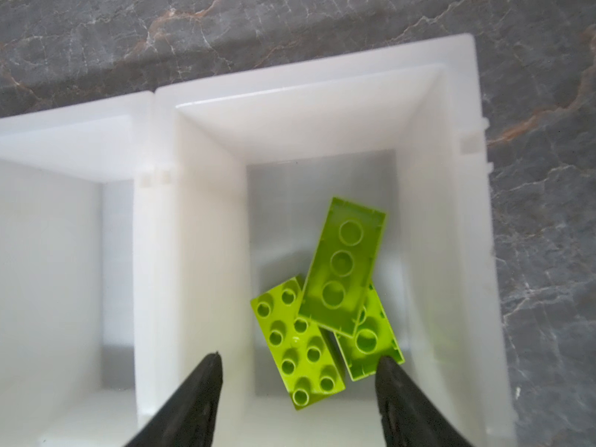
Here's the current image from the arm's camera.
camera range gap the surface at (105,272) over the surface at (459,267) (centimeters): 10.7
depth at the surface at (329,152) (centimeters): 15.7
front-most of the surface at (48,47), the surface at (225,275): surface at (225,275)
sensor-to-surface at (467,343) distance (centimeters): 8.1
sensor-to-surface at (444,407) distance (centimeters): 10.5
